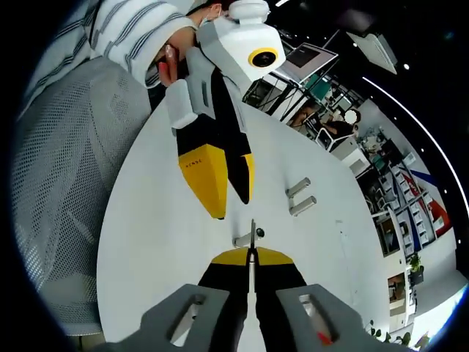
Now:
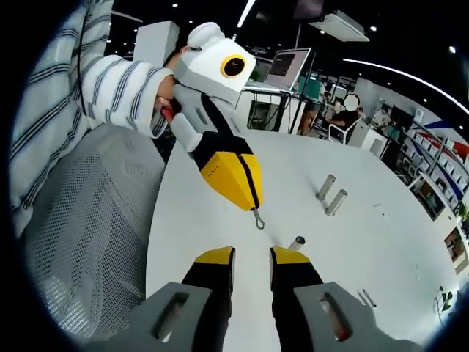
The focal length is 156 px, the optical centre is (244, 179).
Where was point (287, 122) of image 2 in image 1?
[283, 110]
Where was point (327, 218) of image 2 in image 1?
[289, 217]
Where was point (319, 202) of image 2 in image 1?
[286, 199]
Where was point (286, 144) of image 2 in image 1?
[276, 130]
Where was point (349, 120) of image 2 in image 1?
[341, 131]
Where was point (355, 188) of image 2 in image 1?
[325, 198]
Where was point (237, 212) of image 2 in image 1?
hidden
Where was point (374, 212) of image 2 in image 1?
[334, 227]
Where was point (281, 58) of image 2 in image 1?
[304, 50]
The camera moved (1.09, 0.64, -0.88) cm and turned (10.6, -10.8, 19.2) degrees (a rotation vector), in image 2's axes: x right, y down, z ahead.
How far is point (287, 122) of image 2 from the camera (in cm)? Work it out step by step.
Match in image 1: (283, 110)
Lens distortion: too large to triangulate
Depth by eye ~ 202.3 cm
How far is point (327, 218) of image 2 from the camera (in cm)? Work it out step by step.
Match in image 1: (289, 217)
Lens distortion: too large to triangulate
Depth by eye ~ 29.4 cm
